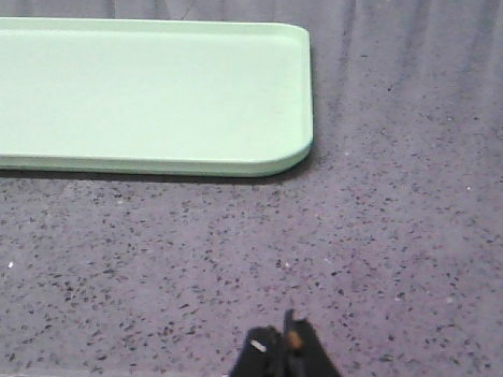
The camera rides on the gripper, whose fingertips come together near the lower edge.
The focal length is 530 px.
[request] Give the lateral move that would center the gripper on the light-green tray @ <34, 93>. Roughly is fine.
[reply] Roughly 17cm to the left for the light-green tray @ <34, 93>.
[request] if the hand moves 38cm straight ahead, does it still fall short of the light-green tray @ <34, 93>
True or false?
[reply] false
